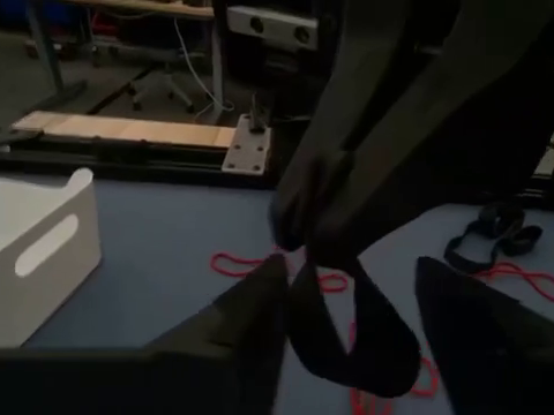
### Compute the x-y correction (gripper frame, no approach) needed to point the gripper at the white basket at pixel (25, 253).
0.201 m to the left, 0.051 m down

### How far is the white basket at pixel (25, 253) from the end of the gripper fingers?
0.238 m

